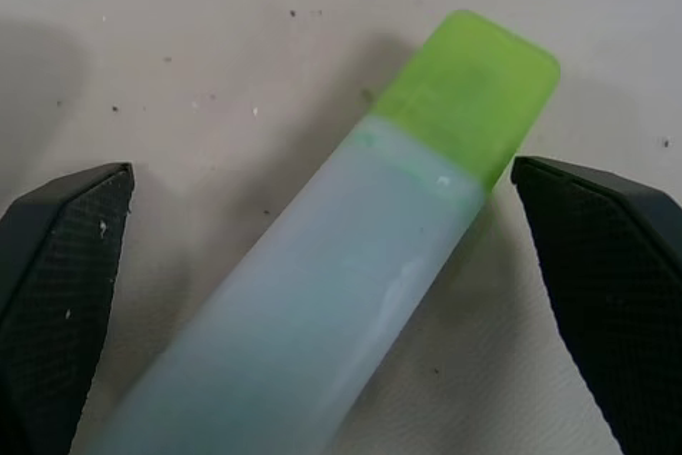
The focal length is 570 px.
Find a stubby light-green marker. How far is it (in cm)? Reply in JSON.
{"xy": [239, 405], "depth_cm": 7.1}
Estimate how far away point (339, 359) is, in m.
0.074
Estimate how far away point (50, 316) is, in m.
0.067
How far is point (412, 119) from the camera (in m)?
0.095
